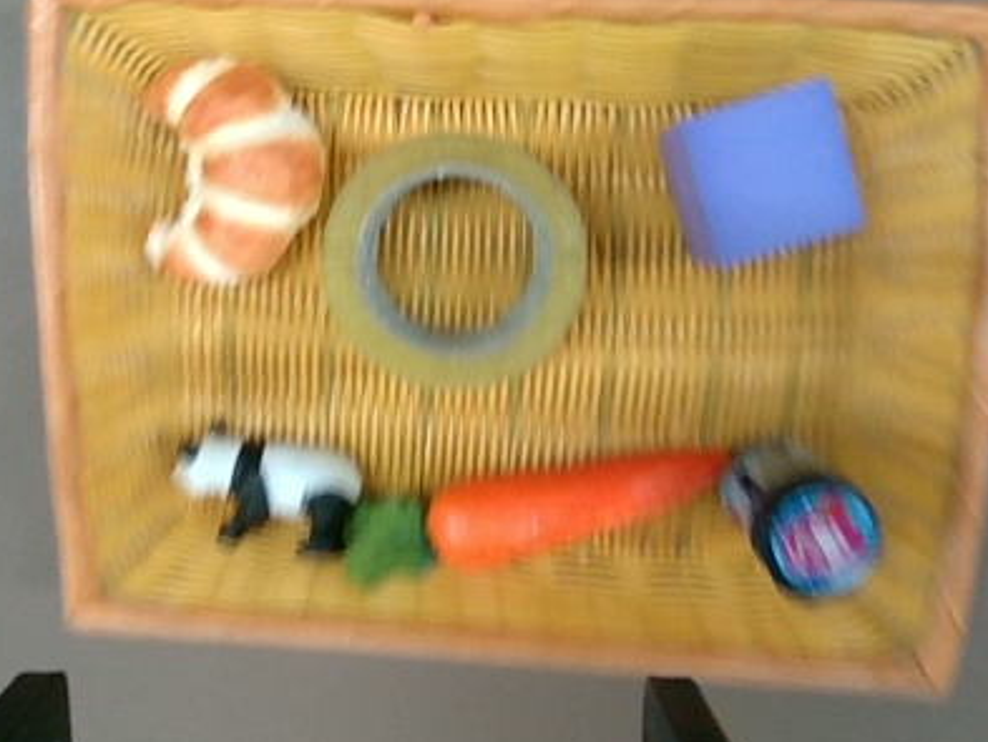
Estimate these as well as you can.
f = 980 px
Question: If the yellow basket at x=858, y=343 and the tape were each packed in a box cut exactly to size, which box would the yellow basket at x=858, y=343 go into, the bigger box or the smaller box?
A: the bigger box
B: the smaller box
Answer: A

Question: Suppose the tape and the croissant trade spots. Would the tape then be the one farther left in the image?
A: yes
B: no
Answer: A

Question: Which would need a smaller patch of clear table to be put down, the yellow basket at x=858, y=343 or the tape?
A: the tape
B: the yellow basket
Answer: A

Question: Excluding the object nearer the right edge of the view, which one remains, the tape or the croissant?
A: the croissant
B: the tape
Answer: A

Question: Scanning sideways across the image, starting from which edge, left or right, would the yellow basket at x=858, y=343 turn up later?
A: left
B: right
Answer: A

